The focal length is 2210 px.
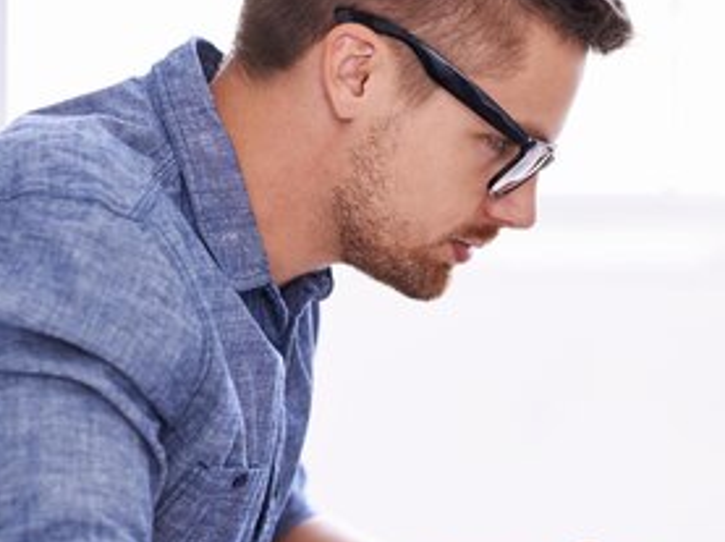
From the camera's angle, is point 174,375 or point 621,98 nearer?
point 174,375

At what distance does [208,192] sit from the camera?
5.11ft

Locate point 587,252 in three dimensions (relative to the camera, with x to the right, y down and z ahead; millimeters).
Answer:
(428, -35, 4198)

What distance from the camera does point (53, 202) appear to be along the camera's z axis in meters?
1.39

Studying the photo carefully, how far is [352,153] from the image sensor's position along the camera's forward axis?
1610mm

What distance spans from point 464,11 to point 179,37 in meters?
2.83

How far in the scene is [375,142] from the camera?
1.61m

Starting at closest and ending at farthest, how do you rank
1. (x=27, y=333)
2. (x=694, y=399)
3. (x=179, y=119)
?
(x=27, y=333)
(x=179, y=119)
(x=694, y=399)

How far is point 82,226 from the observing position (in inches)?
54.5

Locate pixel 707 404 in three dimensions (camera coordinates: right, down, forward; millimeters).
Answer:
(643, 249, 4094)

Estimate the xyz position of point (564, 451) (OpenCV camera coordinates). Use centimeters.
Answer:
(38, 34, 414)

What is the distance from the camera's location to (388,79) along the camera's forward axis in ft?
5.21

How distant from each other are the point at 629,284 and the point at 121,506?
2.88 meters

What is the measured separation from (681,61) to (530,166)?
2.69 metres

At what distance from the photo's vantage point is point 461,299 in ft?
13.6

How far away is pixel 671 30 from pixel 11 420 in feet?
10.1

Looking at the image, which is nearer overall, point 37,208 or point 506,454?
point 37,208

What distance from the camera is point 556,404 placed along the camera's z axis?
163 inches

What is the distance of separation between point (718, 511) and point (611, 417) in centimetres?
26

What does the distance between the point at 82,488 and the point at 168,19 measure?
124 inches

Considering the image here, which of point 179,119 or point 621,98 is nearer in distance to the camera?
point 179,119

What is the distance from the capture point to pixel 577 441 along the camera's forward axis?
413cm

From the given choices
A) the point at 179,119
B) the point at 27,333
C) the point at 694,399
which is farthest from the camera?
the point at 694,399
